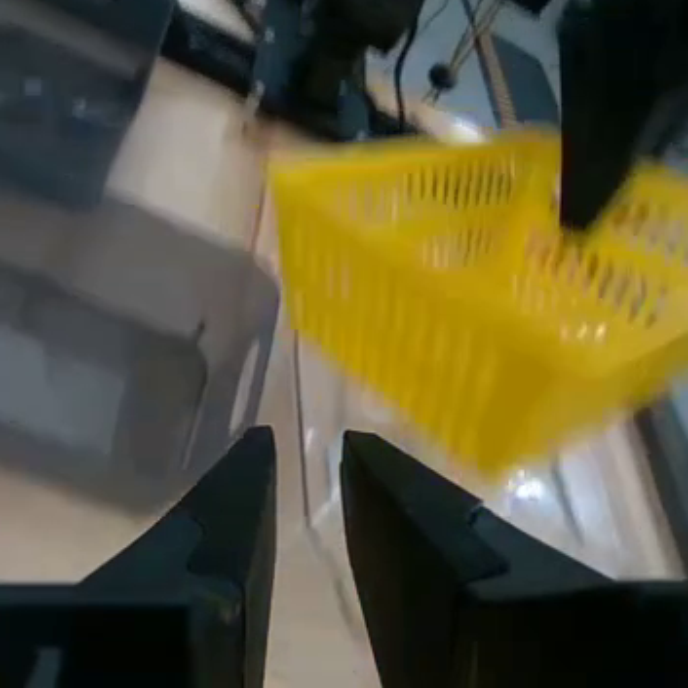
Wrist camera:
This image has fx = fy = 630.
1. In a right-to-left scan of the image, is the yellow basket near (517, 328) met after or before the midpoint?
before
2. Would lifting the yellow basket near (517, 328) straight up in the picture leave it on the right side of the image?
yes
